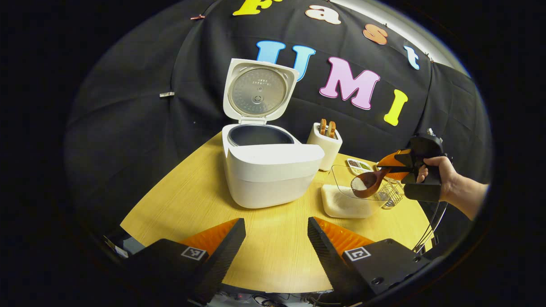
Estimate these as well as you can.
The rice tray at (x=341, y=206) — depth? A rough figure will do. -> About 36 centimetres
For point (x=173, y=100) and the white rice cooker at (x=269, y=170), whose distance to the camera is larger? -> Point (x=173, y=100)
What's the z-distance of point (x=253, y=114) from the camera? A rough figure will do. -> About 50 centimetres
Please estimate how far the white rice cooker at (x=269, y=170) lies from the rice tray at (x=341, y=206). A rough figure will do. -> About 27 centimetres
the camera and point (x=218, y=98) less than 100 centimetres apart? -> Yes
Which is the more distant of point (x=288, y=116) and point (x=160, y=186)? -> Point (x=288, y=116)
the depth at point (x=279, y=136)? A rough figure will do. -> About 49 centimetres
